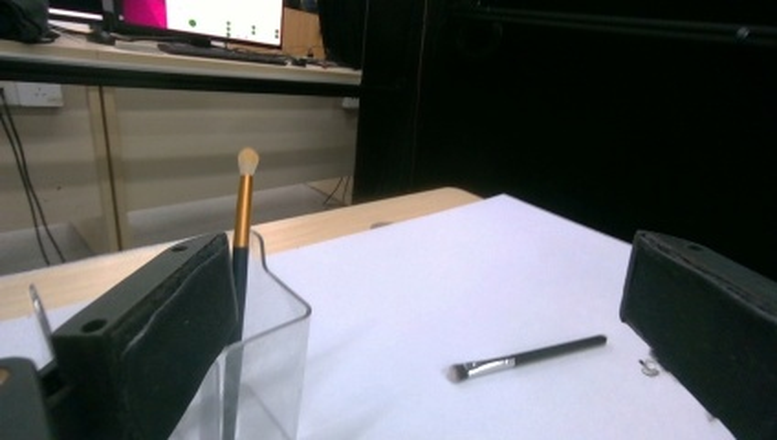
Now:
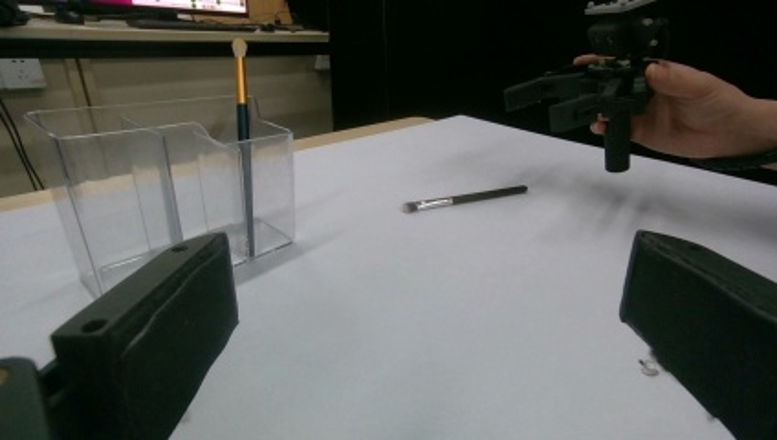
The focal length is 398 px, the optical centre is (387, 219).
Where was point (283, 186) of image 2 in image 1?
[288, 386]
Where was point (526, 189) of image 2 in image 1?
[605, 341]
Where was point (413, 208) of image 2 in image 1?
[462, 373]
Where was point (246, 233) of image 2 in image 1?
out of view
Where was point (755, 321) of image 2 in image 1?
on the gripper
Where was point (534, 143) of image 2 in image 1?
[595, 249]
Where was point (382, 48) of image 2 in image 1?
[414, 96]
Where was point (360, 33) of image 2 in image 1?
[393, 79]
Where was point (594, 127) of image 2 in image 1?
hidden
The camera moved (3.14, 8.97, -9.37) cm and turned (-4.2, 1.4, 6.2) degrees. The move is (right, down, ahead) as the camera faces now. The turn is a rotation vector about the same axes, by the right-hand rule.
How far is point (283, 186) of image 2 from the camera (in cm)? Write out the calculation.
Same point in image 1: (288, 386)
Lens distortion: small
With the camera's turn undone = (288, 386) rotated by (4.2, -1.4, -6.2) degrees = (297, 363)
Disparity in y = 363 - 186 = 177 px
Pixels from centre = 363 - 219 = 144 px
Depth = (focal length * move down - pixels from centre * move ahead) / disparity = (398 * 8.97 - 144 * (-9.37)) / 177 = (3570.06 - (-1349.28)) / 177 = 4919.34 / 177 = 27.8 cm
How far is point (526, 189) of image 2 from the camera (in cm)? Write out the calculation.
Same point in image 1: (605, 341)
Lens distortion: small
With the camera's turn undone = (605, 341) rotated by (4.2, -1.4, -6.2) degrees = (599, 286)
Disparity in y = 286 - 189 = 97 px
Pixels from centre = 286 - 219 = 67 px
Depth = (focal length * move down - pixels from centre * move ahead) / disparity = (398 * 8.97 - 67 * (-9.37)) / 97 = (3570.06 - (-627.79)) / 97 = 4197.85 / 97 = 43.3 cm
